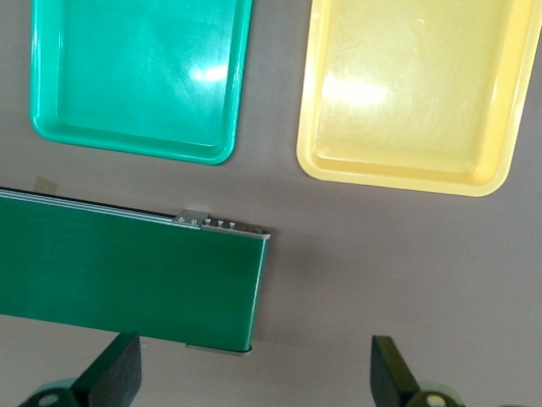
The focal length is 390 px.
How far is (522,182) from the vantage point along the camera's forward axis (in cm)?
50.0

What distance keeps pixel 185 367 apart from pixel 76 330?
0.166 meters

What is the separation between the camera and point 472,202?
509 millimetres

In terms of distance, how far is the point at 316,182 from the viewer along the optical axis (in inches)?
20.22

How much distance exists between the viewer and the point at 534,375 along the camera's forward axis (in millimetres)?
557

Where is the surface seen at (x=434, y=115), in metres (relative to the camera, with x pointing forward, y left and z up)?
(0.488, -0.208, 0.112)

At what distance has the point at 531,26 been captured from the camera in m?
0.437

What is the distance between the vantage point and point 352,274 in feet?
1.762

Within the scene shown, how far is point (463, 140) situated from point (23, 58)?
565 millimetres

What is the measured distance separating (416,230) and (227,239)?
0.829ft

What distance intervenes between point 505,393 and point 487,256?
220 mm

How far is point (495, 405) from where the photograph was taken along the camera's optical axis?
1.869 feet

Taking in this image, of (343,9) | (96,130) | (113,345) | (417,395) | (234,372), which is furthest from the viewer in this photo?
(234,372)

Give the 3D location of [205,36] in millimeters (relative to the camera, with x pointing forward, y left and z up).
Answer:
(483, 80, 205)

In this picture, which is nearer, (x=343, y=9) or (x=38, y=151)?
(x=343, y=9)

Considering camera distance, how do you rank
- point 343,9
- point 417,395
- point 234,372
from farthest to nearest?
point 234,372, point 343,9, point 417,395

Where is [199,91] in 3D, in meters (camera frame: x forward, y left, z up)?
(0.497, 0.090, 0.140)

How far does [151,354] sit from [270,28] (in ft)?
1.568

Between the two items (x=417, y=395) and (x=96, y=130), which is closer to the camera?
(x=417, y=395)

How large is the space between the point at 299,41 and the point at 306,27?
17 mm

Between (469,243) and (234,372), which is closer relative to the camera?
(469,243)

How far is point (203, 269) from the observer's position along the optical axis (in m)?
0.472

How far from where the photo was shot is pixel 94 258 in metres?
0.473
